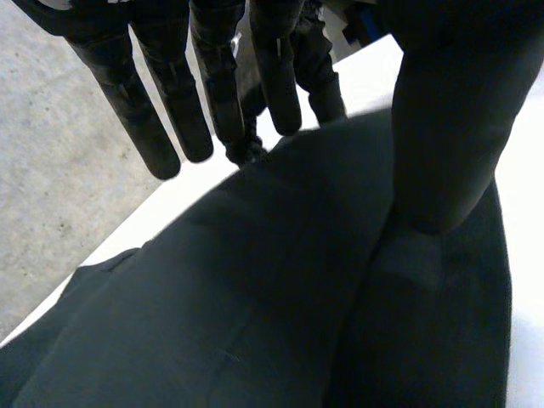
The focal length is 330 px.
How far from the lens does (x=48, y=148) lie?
64.9cm

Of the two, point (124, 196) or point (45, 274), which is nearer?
point (45, 274)

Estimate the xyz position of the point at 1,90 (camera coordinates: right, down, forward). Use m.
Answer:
(-0.501, -0.215, 0.611)

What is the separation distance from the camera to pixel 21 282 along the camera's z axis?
58.6cm

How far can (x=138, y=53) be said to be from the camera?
32.20 inches

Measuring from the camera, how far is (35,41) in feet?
2.179

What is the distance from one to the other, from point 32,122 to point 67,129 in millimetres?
59

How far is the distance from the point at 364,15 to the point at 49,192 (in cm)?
159.2

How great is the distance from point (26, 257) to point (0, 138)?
21.9cm

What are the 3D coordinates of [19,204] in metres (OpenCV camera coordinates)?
(-0.461, -0.005, 0.603)

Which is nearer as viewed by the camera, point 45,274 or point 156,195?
point 45,274

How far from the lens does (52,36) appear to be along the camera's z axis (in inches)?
27.08

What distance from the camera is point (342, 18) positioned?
162.4 cm

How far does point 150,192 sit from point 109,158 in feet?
0.383

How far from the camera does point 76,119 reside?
69.4cm

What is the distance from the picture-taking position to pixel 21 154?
0.616m
